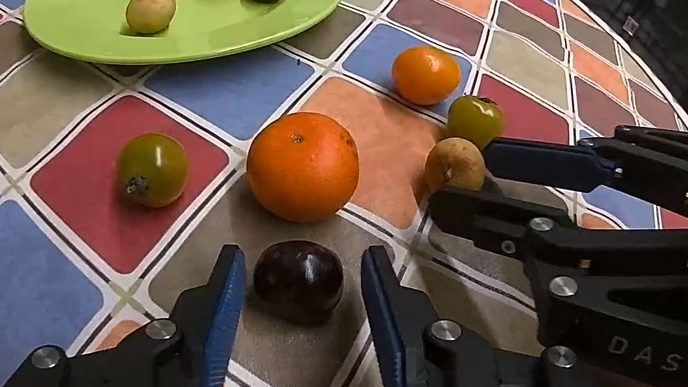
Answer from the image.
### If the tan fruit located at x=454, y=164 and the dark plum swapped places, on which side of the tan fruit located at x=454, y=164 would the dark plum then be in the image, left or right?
right

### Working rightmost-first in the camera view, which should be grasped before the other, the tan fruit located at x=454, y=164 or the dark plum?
the tan fruit

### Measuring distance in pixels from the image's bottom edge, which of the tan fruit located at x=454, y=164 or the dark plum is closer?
the dark plum

